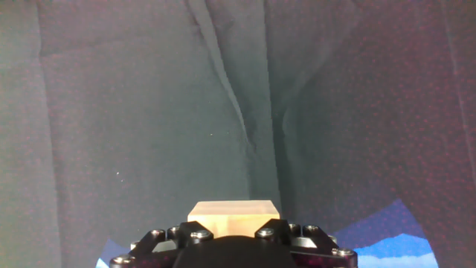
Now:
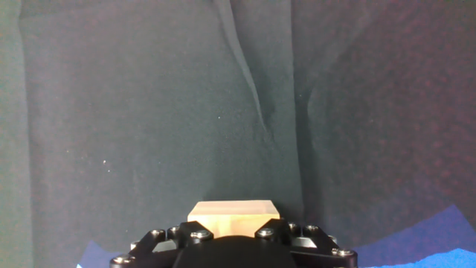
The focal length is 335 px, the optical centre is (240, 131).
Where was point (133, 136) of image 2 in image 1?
[140, 152]
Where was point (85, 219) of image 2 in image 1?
[103, 221]
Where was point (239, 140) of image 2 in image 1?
[228, 152]
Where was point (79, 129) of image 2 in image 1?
[94, 147]
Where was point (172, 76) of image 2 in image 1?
[171, 101]
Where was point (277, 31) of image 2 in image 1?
[256, 62]
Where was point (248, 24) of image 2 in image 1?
[232, 57]
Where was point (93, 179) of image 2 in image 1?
[108, 188]
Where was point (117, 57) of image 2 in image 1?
[125, 86]
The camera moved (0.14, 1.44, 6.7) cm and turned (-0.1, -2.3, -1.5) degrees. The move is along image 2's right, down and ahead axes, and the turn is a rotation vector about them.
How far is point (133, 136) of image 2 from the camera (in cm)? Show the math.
Same point in image 1: (140, 152)
Lens distortion: small
Corrected for the turn = (140, 152) rotated by (0.1, 2.3, 1.5) degrees = (154, 149)
Disparity in x = 154 - 133 = 21 px
Pixels from centre = 154 - 240 = -86 px
Depth = (focal length · move right - pixels from centre · move ahead) / disparity = (335 · 0.14 - (-86) · 6.7) / 21 = (46.9 - (-576.2)) / 21 = 623.1 / 21 = 29.7 cm
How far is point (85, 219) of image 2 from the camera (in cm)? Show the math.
Same point in image 1: (103, 221)
Lens distortion: small
Corrected for the turn = (103, 221) rotated by (0.1, 2.3, 1.5) degrees = (116, 216)
Disparity in x = 116 - 85 = 31 px
Pixels from centre = 116 - 240 = -124 px
Depth = (focal length · move right - pixels from centre · move ahead) / disparity = (335 · 0.14 - (-124) · 6.7) / 31 = (46.9 - (-830.8)) / 31 = 877.7 / 31 = 28.3 cm
